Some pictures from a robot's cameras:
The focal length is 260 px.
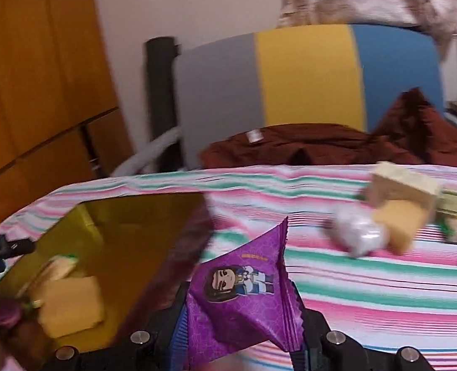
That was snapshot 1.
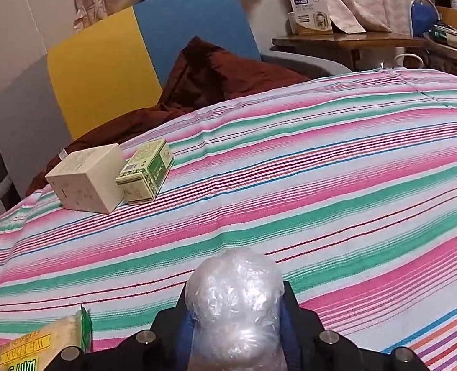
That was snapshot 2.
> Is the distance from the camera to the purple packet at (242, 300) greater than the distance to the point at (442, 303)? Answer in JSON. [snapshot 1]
{"answer": false}
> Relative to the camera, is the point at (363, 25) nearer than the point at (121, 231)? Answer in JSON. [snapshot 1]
{"answer": false}
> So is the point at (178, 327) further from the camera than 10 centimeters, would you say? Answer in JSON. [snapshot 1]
{"answer": false}
